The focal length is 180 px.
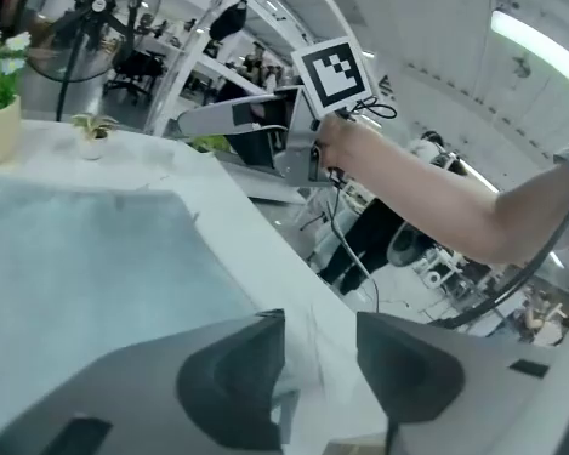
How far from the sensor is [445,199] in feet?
0.511

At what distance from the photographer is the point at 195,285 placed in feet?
0.708

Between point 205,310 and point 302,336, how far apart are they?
0.131m

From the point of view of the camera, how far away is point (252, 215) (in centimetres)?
40.9

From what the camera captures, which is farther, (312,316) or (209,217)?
(209,217)

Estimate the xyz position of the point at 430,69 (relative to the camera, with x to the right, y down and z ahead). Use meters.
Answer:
(1.993, -2.355, 1.619)

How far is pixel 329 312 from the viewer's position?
0.958 ft

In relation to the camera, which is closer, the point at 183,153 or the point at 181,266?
the point at 181,266

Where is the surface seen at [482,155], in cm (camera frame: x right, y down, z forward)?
(371.4, -142.3, 213.3)

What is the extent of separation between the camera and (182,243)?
25.2 centimetres

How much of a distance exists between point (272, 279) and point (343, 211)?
4.172 ft

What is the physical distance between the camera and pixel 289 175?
21.1 centimetres

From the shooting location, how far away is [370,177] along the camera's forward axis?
0.653ft

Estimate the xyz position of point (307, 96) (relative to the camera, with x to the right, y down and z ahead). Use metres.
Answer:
(0.017, -0.119, 0.144)

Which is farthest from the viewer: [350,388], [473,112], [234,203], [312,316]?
[473,112]

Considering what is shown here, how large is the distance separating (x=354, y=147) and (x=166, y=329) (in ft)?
0.925

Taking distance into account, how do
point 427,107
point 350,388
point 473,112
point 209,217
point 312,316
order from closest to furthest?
point 350,388
point 312,316
point 209,217
point 473,112
point 427,107

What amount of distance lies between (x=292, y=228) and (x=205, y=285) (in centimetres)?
187.7

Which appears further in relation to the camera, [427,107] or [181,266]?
[427,107]

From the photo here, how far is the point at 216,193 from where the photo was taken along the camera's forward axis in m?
0.396

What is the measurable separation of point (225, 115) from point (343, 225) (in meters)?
1.431

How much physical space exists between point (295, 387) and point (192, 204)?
0.321 metres

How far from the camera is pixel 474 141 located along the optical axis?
79.84 inches
